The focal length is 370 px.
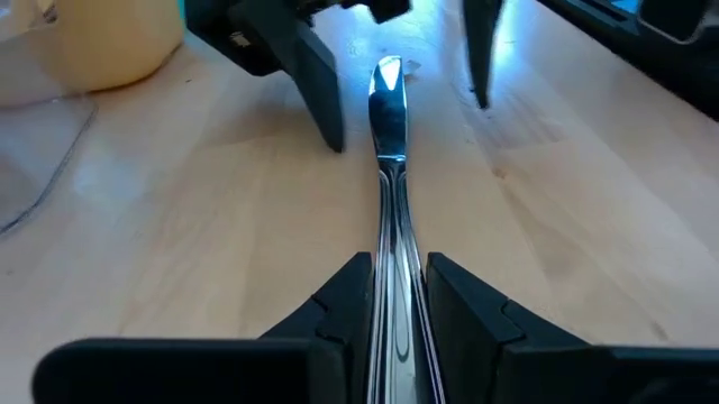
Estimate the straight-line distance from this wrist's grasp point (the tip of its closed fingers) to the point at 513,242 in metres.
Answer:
0.042

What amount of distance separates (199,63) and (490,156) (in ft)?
0.832

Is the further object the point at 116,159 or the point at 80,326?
the point at 116,159

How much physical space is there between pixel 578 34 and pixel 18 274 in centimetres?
31.9

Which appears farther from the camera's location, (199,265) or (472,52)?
(472,52)

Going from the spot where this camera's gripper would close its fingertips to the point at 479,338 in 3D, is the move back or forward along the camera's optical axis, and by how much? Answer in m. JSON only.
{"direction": "back", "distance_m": 0.045}

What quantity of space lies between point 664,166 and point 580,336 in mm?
81

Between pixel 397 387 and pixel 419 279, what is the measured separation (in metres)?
0.033

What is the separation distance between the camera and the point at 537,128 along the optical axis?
164mm

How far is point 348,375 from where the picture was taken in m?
0.053

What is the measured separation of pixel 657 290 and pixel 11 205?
0.276 metres

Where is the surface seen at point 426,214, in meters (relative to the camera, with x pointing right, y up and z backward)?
(0.024, -0.003, -0.137)

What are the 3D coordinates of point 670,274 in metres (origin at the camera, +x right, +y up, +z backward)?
(0.087, -0.019, -0.102)

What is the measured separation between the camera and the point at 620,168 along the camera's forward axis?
0.133 meters

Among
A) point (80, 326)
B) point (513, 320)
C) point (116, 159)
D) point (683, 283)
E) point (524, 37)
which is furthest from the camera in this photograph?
point (524, 37)

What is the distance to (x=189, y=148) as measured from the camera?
0.197 m

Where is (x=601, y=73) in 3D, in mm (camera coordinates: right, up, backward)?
(126, 70, -189)

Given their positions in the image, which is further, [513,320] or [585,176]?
[585,176]

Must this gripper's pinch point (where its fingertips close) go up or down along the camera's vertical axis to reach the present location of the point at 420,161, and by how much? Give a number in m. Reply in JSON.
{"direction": "up", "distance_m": 0.039}

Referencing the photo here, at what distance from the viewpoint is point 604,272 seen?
10.4 centimetres

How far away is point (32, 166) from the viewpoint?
0.211m

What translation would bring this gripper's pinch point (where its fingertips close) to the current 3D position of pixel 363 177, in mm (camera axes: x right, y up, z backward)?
(-10, 31, -48)

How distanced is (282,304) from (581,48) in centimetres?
22.1

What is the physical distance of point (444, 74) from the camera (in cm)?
21.6

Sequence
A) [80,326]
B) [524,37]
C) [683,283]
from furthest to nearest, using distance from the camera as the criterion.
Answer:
[524,37], [80,326], [683,283]

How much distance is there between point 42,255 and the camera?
0.501 feet

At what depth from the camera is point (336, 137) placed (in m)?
0.169
